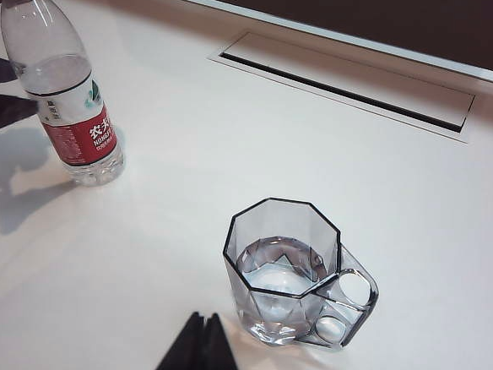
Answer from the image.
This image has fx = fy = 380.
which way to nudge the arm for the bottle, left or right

Left.

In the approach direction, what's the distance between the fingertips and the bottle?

0.273 meters.

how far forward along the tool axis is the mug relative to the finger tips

0.188 meters.

